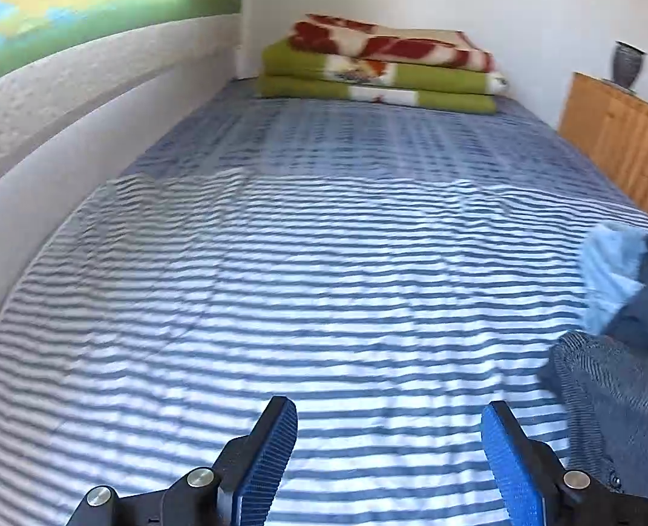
The point at (185, 435) lies at roughly three hundred twenty-four millimetres from the camera.
Looking through the camera, the point at (124, 227) is about six hundred fourteen millimetres away.
From the lens, the point at (507, 389) is about three hundred forty-three millimetres away.
The estimated distance from the point at (185, 435) to the point at (127, 170) is seven hundred forty-nine millimetres.
The depth of the point at (477, 450) is two hundred ninety millimetres.
